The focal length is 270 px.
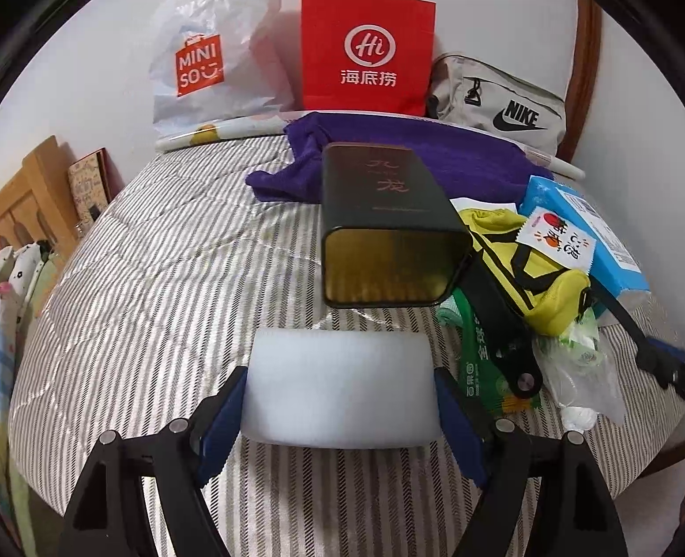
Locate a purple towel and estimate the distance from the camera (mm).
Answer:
(460, 160), 346 mm

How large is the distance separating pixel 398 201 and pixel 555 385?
142 millimetres

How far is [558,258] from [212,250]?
0.26 m

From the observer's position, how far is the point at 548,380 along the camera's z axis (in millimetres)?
119

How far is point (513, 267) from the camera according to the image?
0.14 metres

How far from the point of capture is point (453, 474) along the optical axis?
4.01 inches

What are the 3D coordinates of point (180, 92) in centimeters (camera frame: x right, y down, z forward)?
(-25.6, -30.6, 30.0)

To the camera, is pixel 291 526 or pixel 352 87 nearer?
pixel 291 526

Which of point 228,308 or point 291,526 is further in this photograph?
point 228,308

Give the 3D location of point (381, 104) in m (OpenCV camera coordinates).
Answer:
(0.070, -0.318, 0.418)

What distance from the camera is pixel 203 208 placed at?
0.802ft

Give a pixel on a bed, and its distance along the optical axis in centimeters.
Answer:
(138, 274), 18.3 centimeters

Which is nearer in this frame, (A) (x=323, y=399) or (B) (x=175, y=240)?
(A) (x=323, y=399)

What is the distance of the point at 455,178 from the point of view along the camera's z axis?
22.9 centimetres

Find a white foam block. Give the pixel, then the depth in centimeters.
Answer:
(339, 384), 10.0 centimeters

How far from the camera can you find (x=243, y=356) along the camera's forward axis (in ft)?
0.47

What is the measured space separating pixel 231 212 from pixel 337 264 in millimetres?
154

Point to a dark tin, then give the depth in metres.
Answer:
(389, 212), 0.131 metres

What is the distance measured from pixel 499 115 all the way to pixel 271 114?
0.41 m

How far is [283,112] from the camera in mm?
366

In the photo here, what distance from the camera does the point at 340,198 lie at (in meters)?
0.14

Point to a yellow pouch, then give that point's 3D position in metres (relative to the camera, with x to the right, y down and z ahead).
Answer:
(522, 266), at (0.113, -0.010, 0.143)
